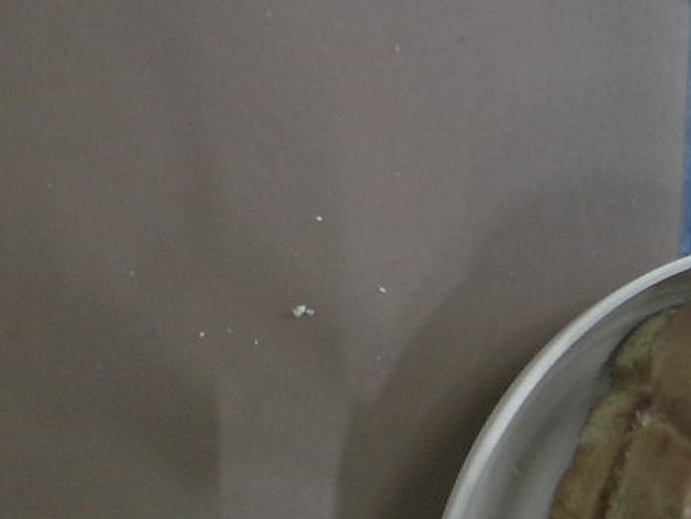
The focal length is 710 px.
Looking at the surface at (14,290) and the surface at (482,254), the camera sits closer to the surface at (14,290).
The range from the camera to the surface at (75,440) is seventeen centimetres.
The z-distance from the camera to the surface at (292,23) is seventeen centimetres.
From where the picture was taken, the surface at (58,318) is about seventeen centimetres away.
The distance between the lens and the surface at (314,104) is eighteen centimetres.
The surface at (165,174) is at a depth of seventeen centimetres.
